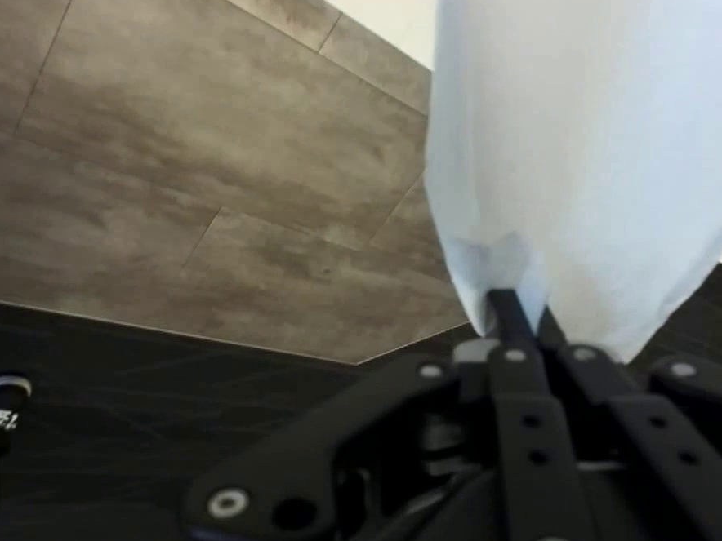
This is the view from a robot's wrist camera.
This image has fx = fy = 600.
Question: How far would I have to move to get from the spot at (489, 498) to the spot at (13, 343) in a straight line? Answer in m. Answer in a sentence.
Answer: It's about 1.93m.

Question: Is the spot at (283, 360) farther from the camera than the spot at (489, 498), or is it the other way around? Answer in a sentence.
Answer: The farther one is the spot at (283, 360).

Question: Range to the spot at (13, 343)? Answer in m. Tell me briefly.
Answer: Depth: 1.74m.

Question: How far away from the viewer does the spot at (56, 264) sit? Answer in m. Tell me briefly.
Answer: Depth: 1.60m.

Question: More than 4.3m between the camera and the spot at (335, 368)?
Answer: nope

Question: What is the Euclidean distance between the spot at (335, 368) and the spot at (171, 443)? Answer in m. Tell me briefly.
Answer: approx 0.67m

